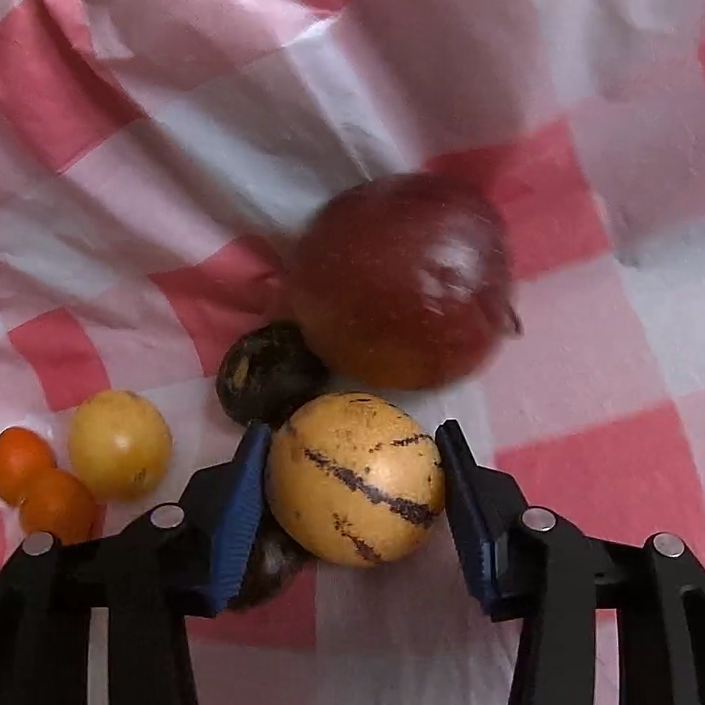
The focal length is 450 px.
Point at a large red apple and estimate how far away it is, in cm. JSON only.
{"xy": [402, 283], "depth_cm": 10.4}
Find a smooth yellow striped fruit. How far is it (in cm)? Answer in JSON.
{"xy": [355, 480], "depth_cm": 9.3}
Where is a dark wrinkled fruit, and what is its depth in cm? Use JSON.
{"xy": [267, 374], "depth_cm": 15.1}
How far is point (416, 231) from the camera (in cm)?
10.3
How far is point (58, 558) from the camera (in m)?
0.06
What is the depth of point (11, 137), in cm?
10.7
